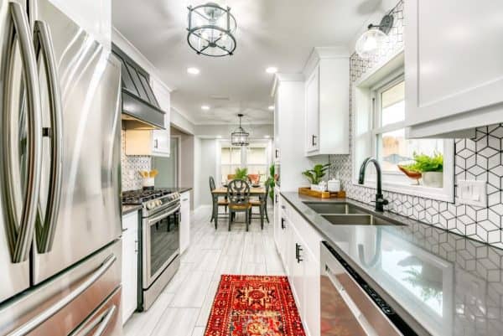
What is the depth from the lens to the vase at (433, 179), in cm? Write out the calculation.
Edge pixels: (421, 179), (443, 179)
Actual size across the view ≈ 12.3 cm
Size in the image = 443 - 421 = 22 px
Focal length ≈ 230 px
Depth = focal length × actual size / size in the image = 230 × 12.3 / 22 = 128.6 cm
